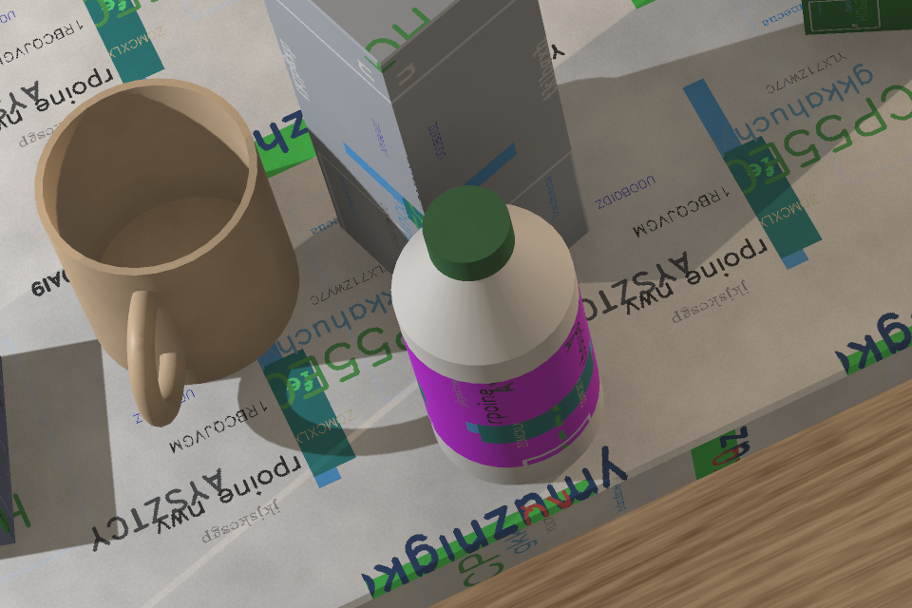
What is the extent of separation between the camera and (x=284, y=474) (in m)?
1.415

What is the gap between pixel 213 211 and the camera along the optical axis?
1468 mm

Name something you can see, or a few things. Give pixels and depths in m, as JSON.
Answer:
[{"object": "bottle", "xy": [498, 338], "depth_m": 1.312}]

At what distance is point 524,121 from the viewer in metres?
1.354

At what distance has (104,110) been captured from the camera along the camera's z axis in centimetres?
140.8

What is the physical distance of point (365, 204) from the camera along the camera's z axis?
1.406 m

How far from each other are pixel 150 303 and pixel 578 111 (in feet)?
0.653

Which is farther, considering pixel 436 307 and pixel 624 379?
pixel 624 379

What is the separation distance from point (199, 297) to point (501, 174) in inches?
4.65

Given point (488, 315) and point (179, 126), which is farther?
point (179, 126)

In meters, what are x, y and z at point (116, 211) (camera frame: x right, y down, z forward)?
(-0.129, -0.035, 1.459)

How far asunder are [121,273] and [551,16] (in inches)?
8.88

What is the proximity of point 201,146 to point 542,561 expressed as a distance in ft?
3.204

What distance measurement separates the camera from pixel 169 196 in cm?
147.0

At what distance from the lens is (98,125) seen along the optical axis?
141.2 centimetres

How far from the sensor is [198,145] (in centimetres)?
143.6

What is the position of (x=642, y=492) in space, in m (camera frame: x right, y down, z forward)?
(0.068, 0.069, 1.411)
